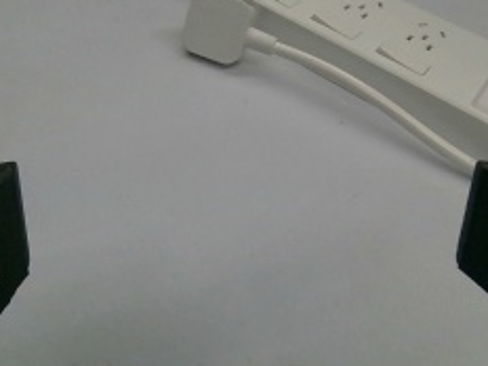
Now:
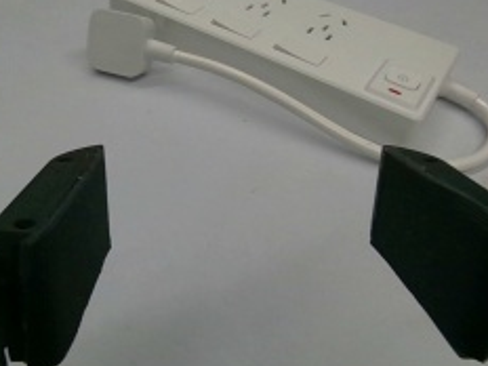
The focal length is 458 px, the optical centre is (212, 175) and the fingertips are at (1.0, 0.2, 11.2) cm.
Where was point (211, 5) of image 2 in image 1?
[308, 0]
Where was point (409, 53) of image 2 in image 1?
out of view
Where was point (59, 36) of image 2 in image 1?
[148, 13]
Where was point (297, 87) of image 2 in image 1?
[400, 94]
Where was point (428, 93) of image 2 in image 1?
out of view
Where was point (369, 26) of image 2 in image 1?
[468, 41]
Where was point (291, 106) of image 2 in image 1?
[394, 113]
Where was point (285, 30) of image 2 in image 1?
[385, 35]
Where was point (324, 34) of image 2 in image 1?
[425, 44]
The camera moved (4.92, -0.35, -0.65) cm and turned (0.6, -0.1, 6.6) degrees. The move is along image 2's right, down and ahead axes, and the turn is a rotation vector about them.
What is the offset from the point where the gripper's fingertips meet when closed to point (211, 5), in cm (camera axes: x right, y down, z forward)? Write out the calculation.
Same point in image 1: (308, 0)
Lens distortion: small
Without the rotation = (308, 0) rotated by (-0.6, 0.1, -6.6) degrees = (288, -4)
Parallax in x = 288 - 211 = 77 px
Pixels from centre = 288 - 212 = 76 px
Depth = (focal length × move right - pixels from centre × move ahead) / parallax = (458 × 4.92 - 76 × (-0.65)) / 77 = (2253.36 - (-49.4)) / 77 = 2302.76 / 77 = 29.9 cm
Right of the camera = (x - centre x) × depth / focal length = (211 - 212) × 29.9 / 458 = -0.1 cm
Down from the camera = (y - centre y) × depth / focal length = (5 - 175) × 29.9 / 458 = -11.1 cm
From the fingertips = (right, down, depth) - fingertips = (-0.1, -11.1, 29.9) - (1.0, 0.2, 11.2) = (-1.1, -11.3, 18.7) cm
Between the fingers? no
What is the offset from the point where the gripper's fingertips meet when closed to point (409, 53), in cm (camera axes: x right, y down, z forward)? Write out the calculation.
Same point in image 1: out of view, so can't triangulate
Depth by eye ≈ 26.8 cm
Right of the camera = (x - centre x) × depth / focal length = (409 - 212) × 26.8 / 458 = 11.5 cm
Down from the camera = (y - centre y) × depth / focal length = (53 - 175) × 26.8 / 458 = -7.1 cm
From the fingertips = (right, down, depth) - fingertips = (11.5, -7.1, 26.8) - (1.0, 0.2, 11.2) = (10.5, -7.3, 15.6) cm
Between the fingers? no
